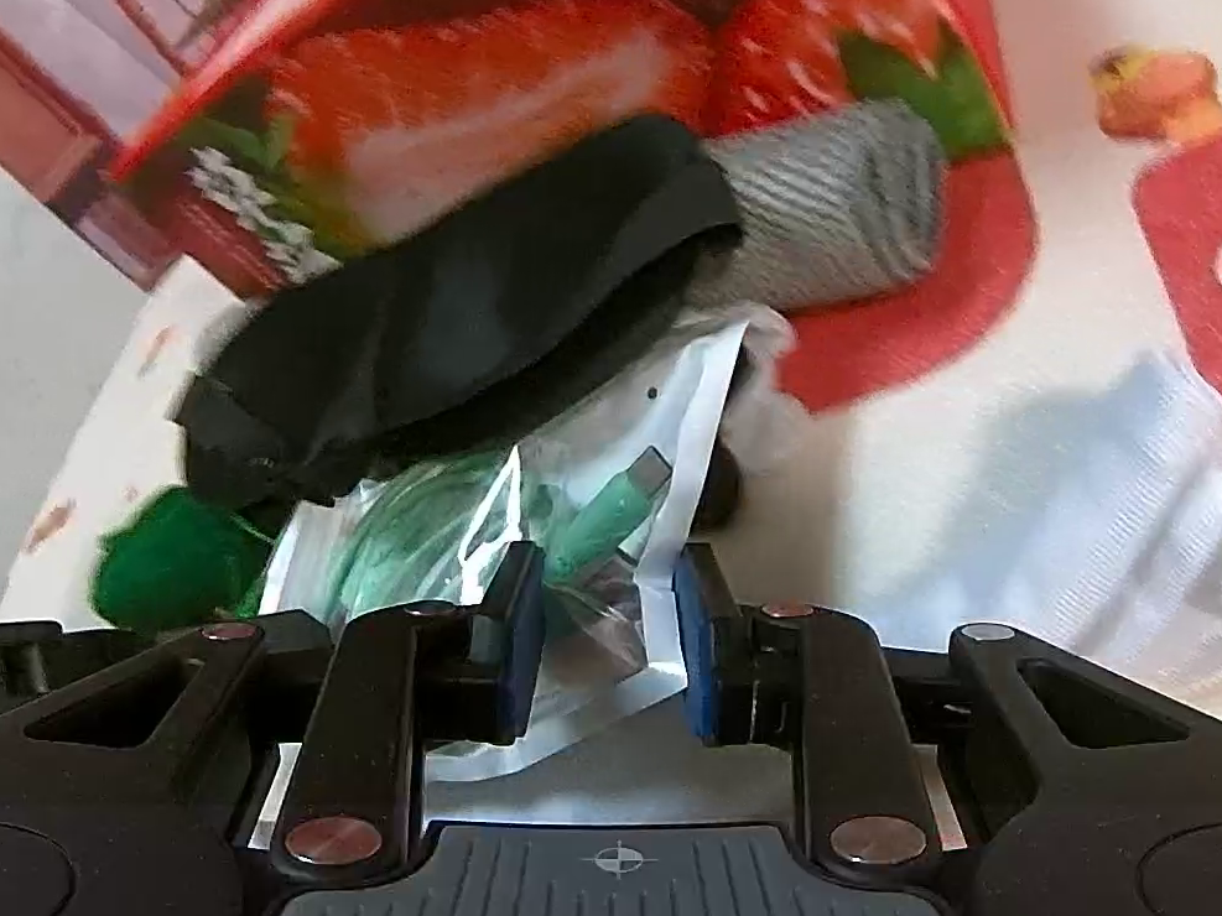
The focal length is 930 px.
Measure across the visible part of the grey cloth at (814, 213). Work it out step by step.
Physical span ≈ 4.5 cm
Endpoints: (799, 120), (830, 303)
Apparent span = √((830 − 799)² + (303 − 120)²) = 186 px
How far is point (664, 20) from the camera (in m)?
0.221
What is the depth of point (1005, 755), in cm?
6.8
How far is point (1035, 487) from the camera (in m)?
0.168
